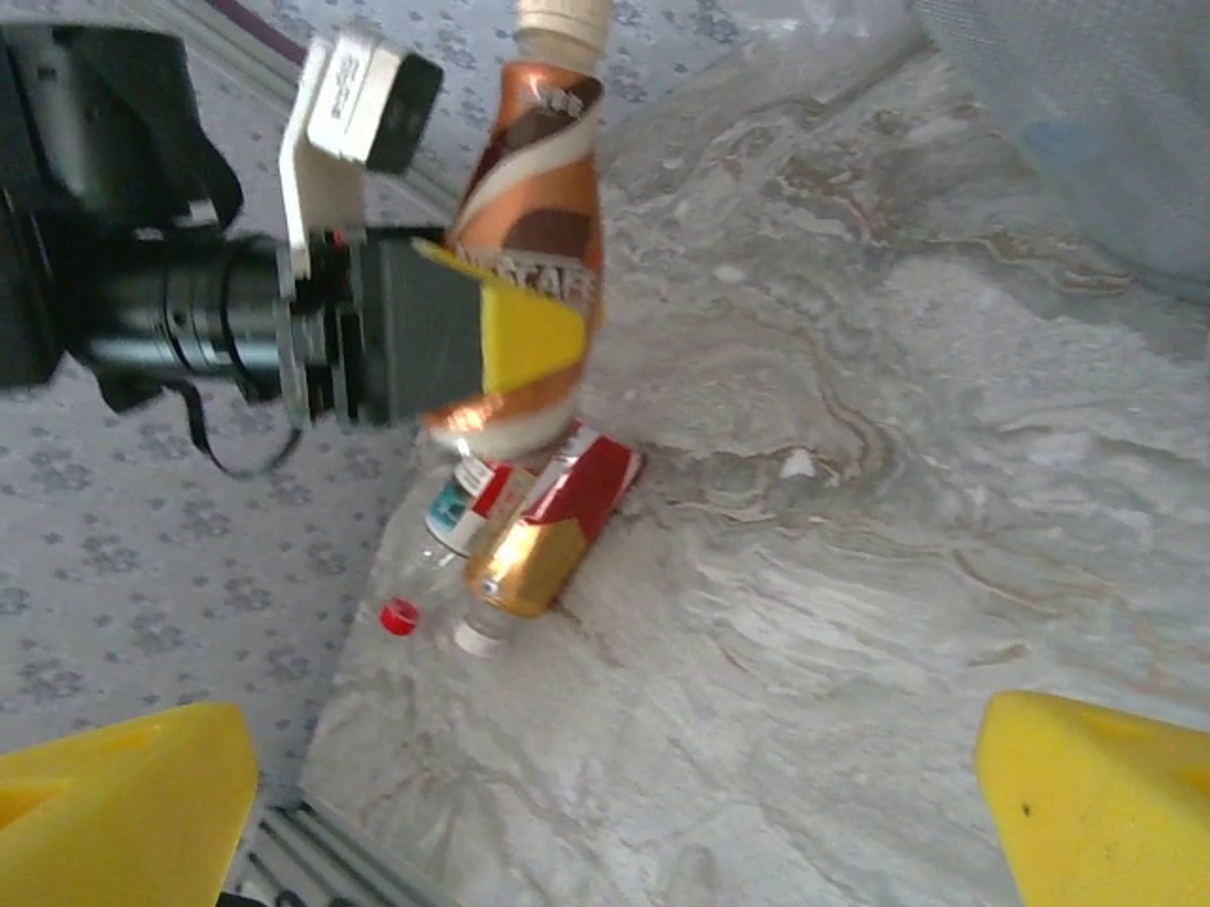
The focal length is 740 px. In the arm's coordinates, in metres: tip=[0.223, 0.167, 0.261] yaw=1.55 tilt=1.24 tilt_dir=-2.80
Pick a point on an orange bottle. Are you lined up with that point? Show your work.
Orange bottle: pixel (526, 225)
Where the gripper would land if lowered vertically: (1191, 891)
Offset right in the image ≈ -0.059 m
Offset up in the image ≈ 0.185 m
Image right, in the arm's axes = (cos(yaw), sin(yaw)) = (cos(1.55), sin(1.55)) = (0.021, 1.000)
Image up, in the arm's axes = (-sin(yaw), cos(yaw)) = (-1.000, 0.021)
Move = offset right * image right + offset up * image up = -0.059 * (0.021, 1.000) + 0.185 * (-1.000, 0.021) = (-0.186, -0.055) m
Target = tip + move = (0.223, 0.167) + (-0.186, -0.055) = (0.037, 0.112) m
Distance to move = sqrt((-0.186)^2 + (-0.055)^2) = 0.194 m
Lined up (within 0.02 m)? 0.194 >= 0.02, so no
